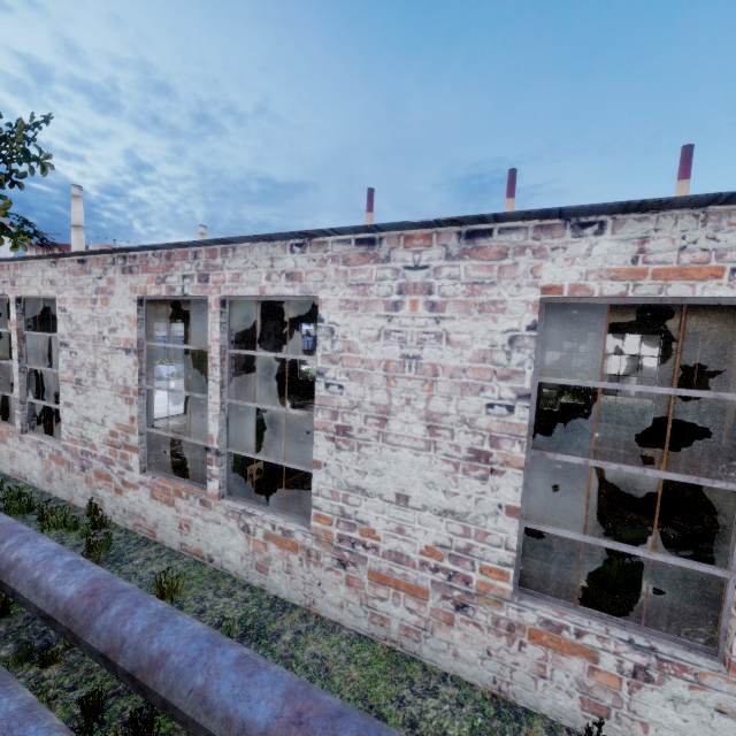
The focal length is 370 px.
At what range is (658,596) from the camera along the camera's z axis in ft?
14.5

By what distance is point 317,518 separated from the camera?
4910 mm

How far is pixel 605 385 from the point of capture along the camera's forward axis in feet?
11.4

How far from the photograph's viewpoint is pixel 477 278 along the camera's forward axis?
3807 millimetres

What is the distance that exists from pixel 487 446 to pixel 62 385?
8.35 metres

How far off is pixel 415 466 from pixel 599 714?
2891 millimetres

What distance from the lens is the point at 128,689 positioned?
3.87m

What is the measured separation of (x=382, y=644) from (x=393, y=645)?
148 mm

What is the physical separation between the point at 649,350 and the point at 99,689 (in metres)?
26.2

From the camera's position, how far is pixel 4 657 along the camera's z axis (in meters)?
4.16

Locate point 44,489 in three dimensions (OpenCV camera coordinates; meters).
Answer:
(-7.17, 2.69, 8.16)

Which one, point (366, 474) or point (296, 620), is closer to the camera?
point (366, 474)

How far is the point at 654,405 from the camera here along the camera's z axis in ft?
43.3

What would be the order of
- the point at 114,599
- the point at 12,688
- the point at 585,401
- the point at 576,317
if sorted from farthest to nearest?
the point at 585,401 → the point at 576,317 → the point at 114,599 → the point at 12,688

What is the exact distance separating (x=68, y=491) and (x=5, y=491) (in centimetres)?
169

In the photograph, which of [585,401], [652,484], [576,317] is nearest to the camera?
[652,484]

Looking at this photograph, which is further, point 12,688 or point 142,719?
point 142,719

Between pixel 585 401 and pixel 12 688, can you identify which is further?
pixel 585 401

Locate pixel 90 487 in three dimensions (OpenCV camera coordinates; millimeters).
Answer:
(-5527, 2369, 7324)

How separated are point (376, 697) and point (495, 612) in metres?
1.55

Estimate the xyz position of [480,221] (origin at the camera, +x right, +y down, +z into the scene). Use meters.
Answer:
(1.11, -1.46, 3.66)

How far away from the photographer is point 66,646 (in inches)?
168

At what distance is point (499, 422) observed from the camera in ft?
12.5
